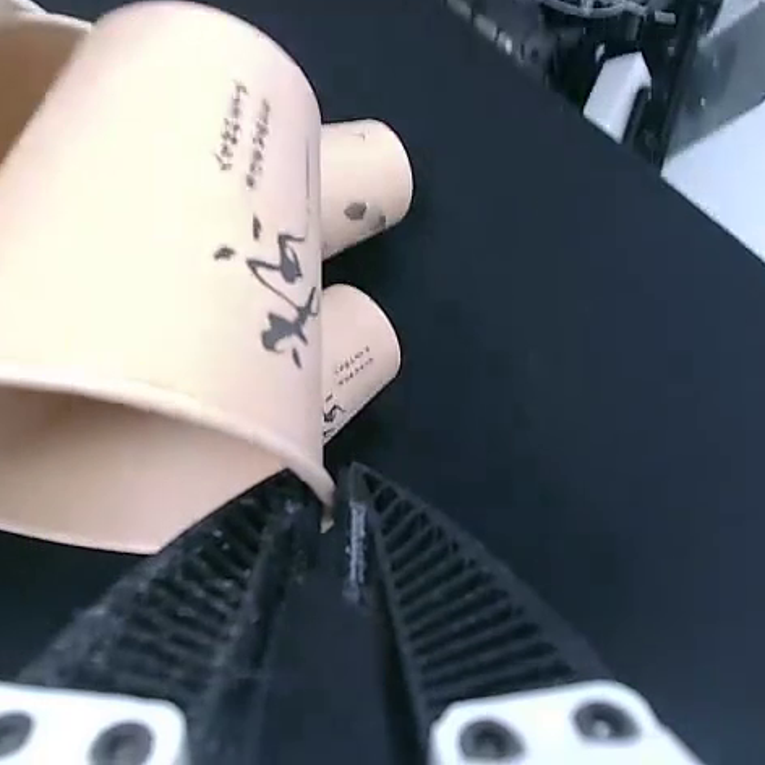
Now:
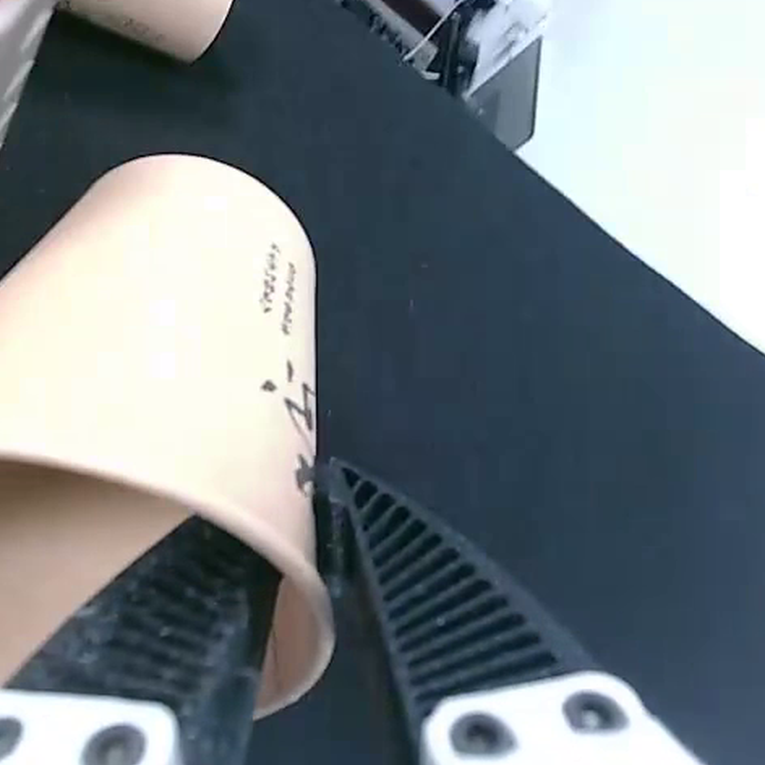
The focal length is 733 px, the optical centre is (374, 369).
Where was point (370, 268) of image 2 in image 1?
[480, 303]
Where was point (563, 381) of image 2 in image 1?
[665, 414]
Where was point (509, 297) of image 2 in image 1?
[622, 328]
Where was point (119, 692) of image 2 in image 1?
on the gripper
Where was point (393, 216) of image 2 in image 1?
[512, 251]
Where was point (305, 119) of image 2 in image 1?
[439, 159]
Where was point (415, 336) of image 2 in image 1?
[515, 367]
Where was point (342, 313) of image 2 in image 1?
[447, 346]
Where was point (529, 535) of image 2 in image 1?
[597, 557]
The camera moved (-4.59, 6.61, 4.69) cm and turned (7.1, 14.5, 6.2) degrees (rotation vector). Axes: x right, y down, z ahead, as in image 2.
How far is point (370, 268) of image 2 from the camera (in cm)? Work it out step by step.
Match in image 1: (480, 303)
Lens distortion: small
With the camera's turn undone = (480, 303) rotated by (-7.1, -14.5, -6.2) degrees = (291, 393)
Disparity in y = 393 − 268 = 125 px
Pixels from centre = 393 − 369 = 24 px
Depth = (focal length × move down − pixels from centre × move ahead) / disparity = (733 × 6.61 − 24 × 4.69) / 125 = (4845.13 − 112.56) / 125 = 4732.57 / 125 = 37.9 cm
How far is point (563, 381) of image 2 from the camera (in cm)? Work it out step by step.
Match in image 1: (665, 414)
Lens distortion: small
With the camera's turn undone = (665, 414) rotated by (-7.1, -14.5, -6.2) degrees = (476, 480)
Disparity in y = 480 − 381 = 99 px
Pixels from centre = 480 − 369 = 111 px
Depth = (focal length × move down − pixels from centre × move ahead) / disparity = (733 × 6.61 − 111 × 4.69) / 99 = (4845.13 − 520.59) / 99 = 4324.54 / 99 = 43.7 cm
